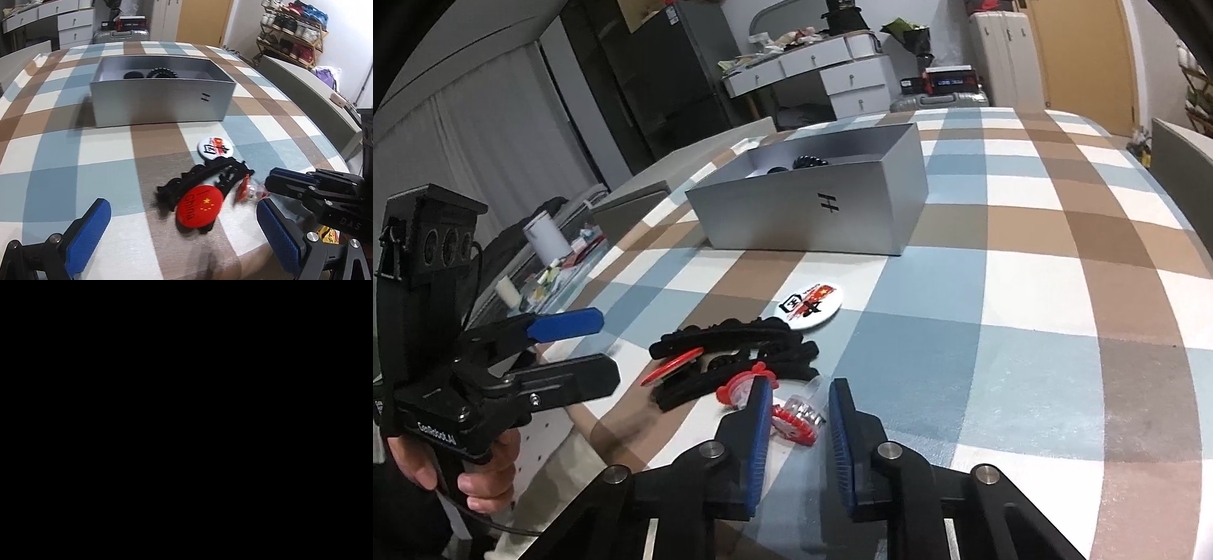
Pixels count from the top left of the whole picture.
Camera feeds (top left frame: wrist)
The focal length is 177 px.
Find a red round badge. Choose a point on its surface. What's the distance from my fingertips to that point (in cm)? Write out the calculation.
Where the fingertips would meet: pixel (182, 197), depth ≈ 13.1 cm
Red round badge: pixel (200, 207), depth ≈ 13.7 cm
Forward = object depth − fingertip depth = 13.7 − 13.1 = 0.6 cm
Right of the fingertips ≈ 1.4 cm
Down from the fingertips ≈ 1.0 cm
Distance = √(forward² + right² + down²) = √(0.6² + 1.4² + 1.0²) = 1.8 cm
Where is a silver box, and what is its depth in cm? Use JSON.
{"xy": [160, 98], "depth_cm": 20.1}
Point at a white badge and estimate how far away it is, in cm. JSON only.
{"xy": [215, 148], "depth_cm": 20.5}
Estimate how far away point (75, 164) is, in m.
0.16
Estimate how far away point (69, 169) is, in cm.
15.7
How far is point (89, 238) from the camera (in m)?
0.08
